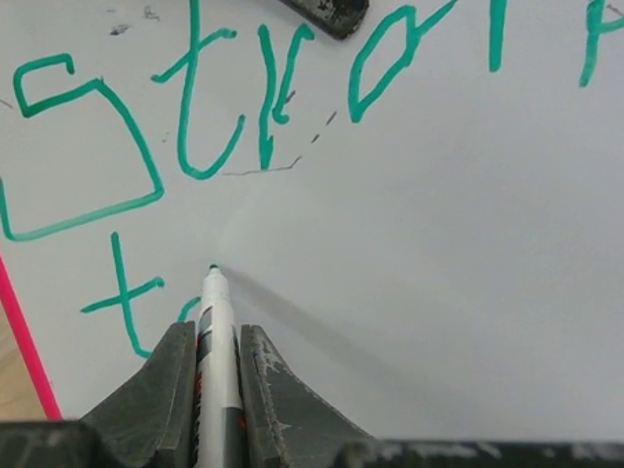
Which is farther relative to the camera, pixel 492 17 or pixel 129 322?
pixel 129 322

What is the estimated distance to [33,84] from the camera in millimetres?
165

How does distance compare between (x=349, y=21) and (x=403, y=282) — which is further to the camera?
(x=403, y=282)

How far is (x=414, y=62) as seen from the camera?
0.557 ft

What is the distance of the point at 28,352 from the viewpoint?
19.2cm

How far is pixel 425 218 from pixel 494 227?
0.020 meters

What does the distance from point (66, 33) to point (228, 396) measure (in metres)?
0.116

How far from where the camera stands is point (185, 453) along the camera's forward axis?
0.089 metres

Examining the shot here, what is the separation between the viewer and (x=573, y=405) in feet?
0.675

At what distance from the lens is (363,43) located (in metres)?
0.168

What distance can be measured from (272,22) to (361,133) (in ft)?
0.130

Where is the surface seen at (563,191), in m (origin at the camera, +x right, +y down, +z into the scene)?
(0.071, -0.012, 0.183)

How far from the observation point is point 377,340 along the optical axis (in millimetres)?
196

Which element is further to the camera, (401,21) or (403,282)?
(403,282)

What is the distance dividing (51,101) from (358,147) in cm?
9.1

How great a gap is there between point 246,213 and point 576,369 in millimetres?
116

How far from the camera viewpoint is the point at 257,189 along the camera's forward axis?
179 mm

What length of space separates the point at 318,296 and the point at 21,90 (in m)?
0.109

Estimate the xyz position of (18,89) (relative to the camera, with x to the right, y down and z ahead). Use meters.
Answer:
(-0.086, -0.043, 0.165)

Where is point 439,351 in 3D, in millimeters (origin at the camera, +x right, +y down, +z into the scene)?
(40, 37, 198)

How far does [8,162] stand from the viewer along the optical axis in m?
0.172
